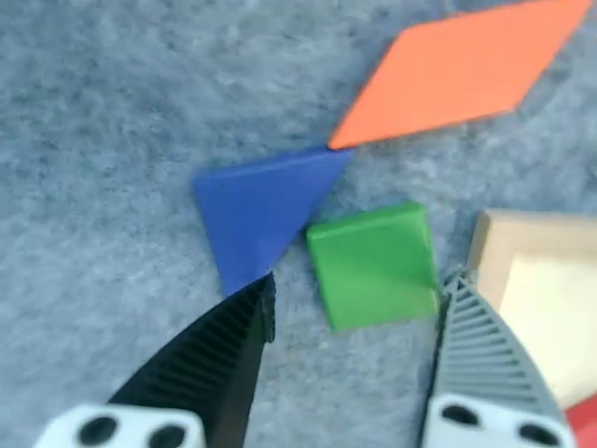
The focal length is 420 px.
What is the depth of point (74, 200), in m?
0.131
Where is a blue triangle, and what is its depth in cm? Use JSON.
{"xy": [257, 204], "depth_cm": 12.1}
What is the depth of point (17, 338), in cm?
15.0
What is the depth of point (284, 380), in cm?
15.3
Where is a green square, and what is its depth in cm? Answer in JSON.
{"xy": [374, 256], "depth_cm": 12.5}
